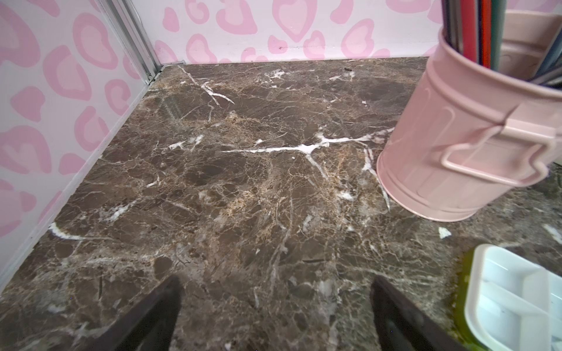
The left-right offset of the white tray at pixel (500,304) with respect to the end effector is 14.1cm to the right.
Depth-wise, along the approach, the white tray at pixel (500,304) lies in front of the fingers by 1.2cm.
